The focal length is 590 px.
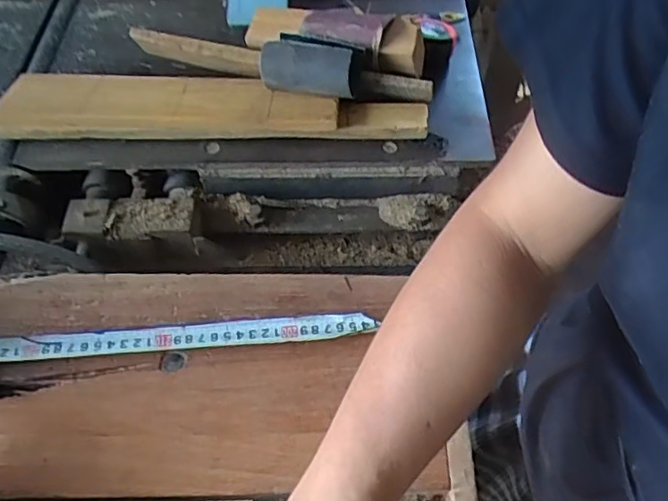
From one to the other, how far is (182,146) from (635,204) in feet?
1.81

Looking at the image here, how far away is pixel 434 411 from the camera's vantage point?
28.2 centimetres

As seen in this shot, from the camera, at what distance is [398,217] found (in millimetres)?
676

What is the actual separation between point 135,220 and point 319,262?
0.21m

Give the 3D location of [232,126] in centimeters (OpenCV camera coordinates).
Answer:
(-11.0, -13.5, 64.8)

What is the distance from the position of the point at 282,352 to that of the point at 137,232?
27.1 cm

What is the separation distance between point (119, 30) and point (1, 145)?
0.23 meters

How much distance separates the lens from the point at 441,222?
0.67 m

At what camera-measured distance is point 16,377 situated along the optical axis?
46.0 centimetres

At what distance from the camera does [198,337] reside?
471 mm

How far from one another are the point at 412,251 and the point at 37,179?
0.43 m

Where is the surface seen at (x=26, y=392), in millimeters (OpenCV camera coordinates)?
(-229, 106, 454)

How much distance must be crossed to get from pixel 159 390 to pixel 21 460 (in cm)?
10.0

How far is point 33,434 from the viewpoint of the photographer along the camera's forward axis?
0.44m

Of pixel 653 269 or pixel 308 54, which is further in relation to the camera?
pixel 308 54

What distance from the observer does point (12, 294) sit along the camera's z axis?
49.8 centimetres

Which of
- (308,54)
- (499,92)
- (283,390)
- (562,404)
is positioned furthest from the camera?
(499,92)

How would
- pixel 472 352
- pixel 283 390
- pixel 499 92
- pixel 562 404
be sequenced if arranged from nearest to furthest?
pixel 472 352 → pixel 562 404 → pixel 283 390 → pixel 499 92

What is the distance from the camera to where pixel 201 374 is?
0.46 meters

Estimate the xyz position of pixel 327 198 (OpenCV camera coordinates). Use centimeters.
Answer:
(-0.7, -6.1, 68.8)

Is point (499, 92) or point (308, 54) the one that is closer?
point (308, 54)

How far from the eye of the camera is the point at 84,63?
762 mm

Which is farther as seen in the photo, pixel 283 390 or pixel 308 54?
pixel 308 54
